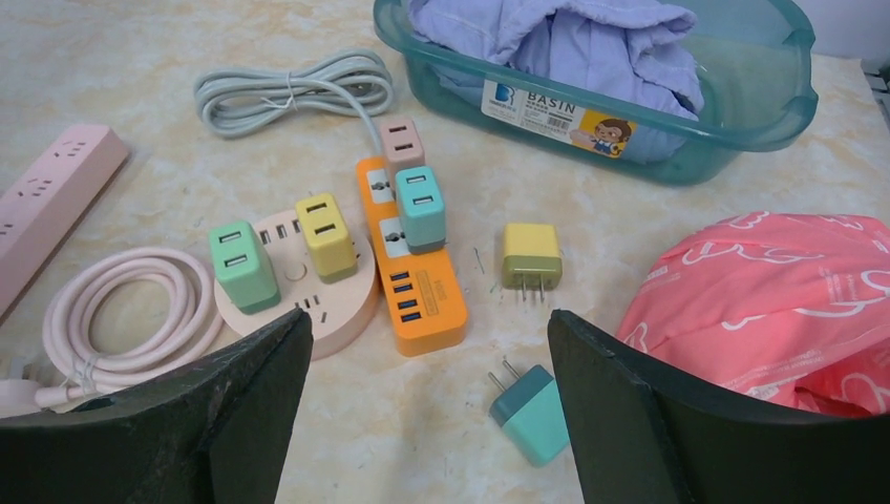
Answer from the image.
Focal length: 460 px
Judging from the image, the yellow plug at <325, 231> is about 5.6 cm long.
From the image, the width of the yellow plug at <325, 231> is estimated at 2.6 cm.
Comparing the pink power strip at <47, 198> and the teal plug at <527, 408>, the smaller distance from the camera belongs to the teal plug.
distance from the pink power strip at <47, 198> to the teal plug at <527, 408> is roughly 37.9 cm
